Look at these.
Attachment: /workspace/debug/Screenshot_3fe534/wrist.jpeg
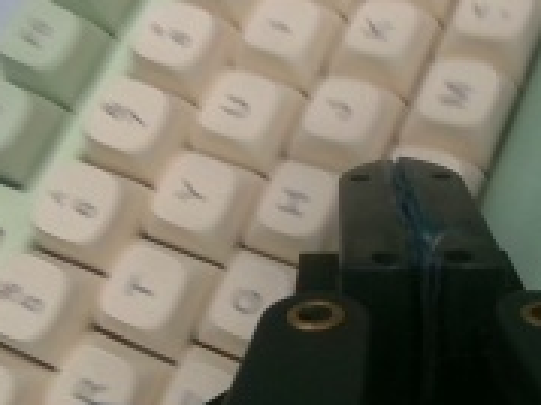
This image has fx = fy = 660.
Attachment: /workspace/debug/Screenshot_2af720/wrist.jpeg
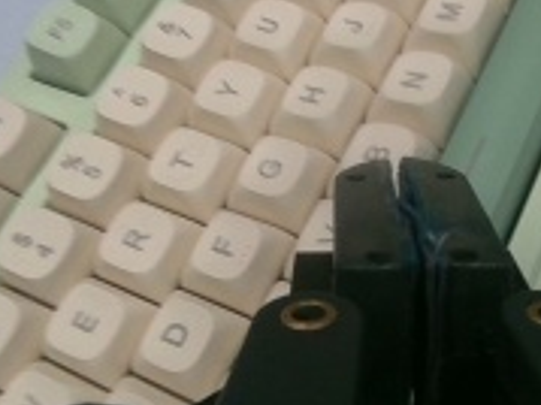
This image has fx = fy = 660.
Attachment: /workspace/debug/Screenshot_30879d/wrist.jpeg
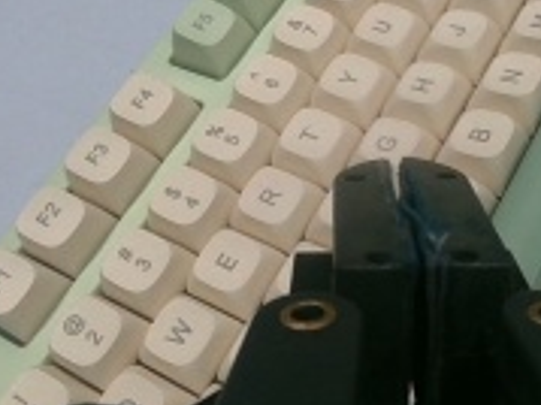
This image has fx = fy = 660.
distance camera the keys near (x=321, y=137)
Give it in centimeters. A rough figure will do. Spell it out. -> sixteen centimetres
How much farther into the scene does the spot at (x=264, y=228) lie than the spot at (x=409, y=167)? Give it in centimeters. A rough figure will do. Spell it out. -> four centimetres
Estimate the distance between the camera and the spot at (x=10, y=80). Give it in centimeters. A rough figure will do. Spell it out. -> twenty-seven centimetres
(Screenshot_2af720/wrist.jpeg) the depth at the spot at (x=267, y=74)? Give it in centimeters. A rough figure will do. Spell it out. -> fifteen centimetres
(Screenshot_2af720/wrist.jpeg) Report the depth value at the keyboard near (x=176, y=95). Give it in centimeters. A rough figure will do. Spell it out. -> fifteen centimetres
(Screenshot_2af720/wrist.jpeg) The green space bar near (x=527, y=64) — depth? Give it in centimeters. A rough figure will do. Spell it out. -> thirteen centimetres
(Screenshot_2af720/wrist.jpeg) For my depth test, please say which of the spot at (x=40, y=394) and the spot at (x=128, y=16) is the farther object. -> the spot at (x=128, y=16)
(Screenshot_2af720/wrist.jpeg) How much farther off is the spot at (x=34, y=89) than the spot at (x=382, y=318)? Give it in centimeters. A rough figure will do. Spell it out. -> nine centimetres
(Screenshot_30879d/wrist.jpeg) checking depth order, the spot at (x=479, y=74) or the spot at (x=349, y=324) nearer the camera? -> the spot at (x=349, y=324)
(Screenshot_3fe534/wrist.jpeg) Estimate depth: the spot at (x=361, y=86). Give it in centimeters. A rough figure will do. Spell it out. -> twelve centimetres
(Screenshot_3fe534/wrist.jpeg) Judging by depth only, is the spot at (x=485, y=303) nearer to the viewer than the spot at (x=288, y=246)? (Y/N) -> Y
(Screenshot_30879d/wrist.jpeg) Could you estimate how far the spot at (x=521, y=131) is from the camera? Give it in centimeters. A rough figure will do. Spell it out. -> fifteen centimetres
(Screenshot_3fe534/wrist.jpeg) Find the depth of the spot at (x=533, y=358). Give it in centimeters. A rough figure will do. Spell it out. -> six centimetres
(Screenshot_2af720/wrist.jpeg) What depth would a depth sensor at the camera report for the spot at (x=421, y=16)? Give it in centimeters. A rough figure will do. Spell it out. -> fourteen centimetres
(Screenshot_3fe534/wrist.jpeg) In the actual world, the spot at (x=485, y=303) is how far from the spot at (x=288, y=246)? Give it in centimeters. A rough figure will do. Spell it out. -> four centimetres
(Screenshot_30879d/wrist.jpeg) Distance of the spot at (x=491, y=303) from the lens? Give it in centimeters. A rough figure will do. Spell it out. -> eight centimetres
